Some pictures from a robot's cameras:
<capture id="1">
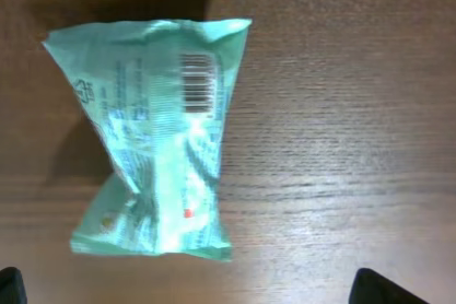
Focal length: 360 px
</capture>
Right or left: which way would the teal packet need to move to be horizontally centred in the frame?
Right.
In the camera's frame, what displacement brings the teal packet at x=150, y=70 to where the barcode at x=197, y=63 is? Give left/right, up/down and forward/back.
Right 0.6 inches, up 0.1 inches, forward 0.1 inches.
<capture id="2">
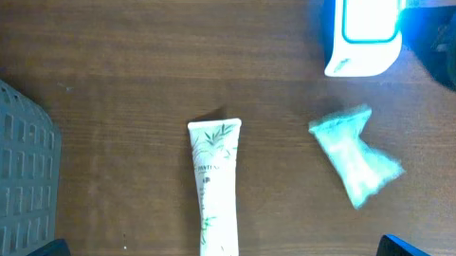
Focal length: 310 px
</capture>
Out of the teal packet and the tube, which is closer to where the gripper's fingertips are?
The tube.
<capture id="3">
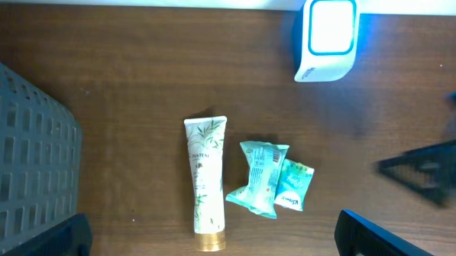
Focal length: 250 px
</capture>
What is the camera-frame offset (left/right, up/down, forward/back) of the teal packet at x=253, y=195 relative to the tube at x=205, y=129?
Right 3.0 inches, down 4.1 inches, back 1.2 inches.
